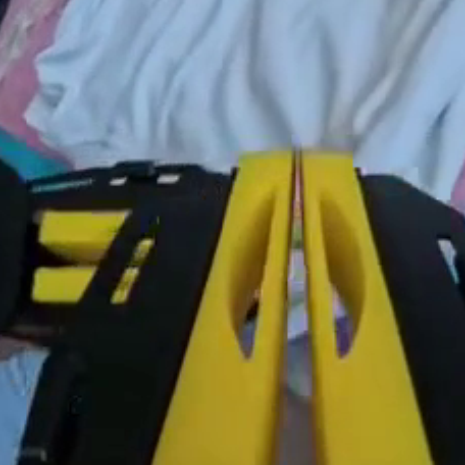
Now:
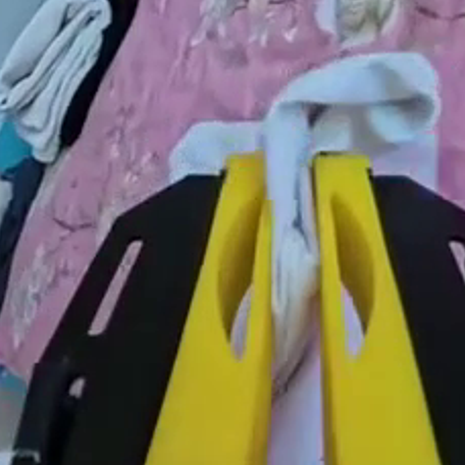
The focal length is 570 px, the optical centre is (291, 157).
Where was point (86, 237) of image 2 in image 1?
out of view
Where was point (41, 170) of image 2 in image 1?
out of view
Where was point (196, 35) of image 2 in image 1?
out of view
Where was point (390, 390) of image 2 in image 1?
moved
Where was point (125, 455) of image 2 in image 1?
on the gripper
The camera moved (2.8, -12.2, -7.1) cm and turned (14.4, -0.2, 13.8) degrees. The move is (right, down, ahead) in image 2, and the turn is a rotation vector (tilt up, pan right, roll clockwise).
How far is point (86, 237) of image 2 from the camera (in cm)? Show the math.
Match in image 1: out of view, so can't triangulate
Depth by eye ≈ 70.4 cm
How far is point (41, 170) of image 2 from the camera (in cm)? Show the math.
Match in image 1: out of view, so can't triangulate
Depth by eye ≈ 105.6 cm
